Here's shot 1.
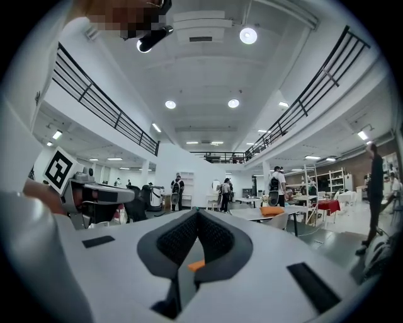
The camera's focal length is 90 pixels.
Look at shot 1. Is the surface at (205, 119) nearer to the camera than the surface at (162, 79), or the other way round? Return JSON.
{"answer": "surface at (162, 79)"}

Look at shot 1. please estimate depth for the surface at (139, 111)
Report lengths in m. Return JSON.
{"answer_m": 4.07}

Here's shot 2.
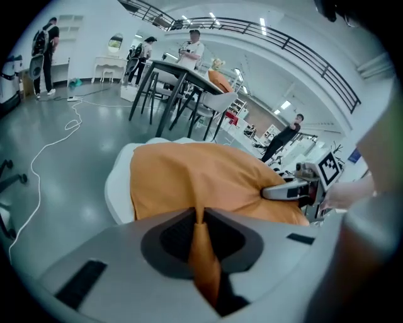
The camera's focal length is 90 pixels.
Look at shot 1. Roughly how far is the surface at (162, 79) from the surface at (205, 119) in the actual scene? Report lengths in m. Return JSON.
{"answer_m": 3.96}

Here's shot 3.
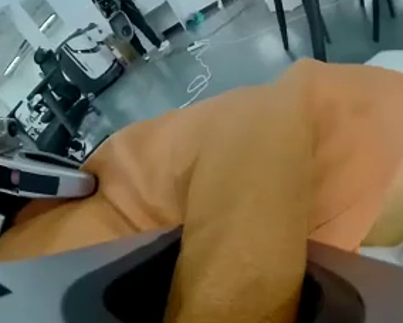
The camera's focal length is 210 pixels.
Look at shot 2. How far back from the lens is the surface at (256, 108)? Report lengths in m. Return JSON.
{"answer_m": 5.45}

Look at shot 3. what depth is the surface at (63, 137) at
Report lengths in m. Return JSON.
{"answer_m": 1.09}

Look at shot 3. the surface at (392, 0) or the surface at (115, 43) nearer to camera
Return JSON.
{"answer": "surface at (392, 0)"}

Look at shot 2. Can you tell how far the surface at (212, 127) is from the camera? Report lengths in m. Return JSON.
{"answer_m": 2.26}

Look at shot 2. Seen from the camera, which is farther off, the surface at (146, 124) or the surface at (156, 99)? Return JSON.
{"answer": "surface at (156, 99)"}

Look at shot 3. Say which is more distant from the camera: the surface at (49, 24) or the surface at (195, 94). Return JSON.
{"answer": "surface at (49, 24)"}

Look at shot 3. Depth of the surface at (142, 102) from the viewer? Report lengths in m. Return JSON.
{"answer_m": 1.99}

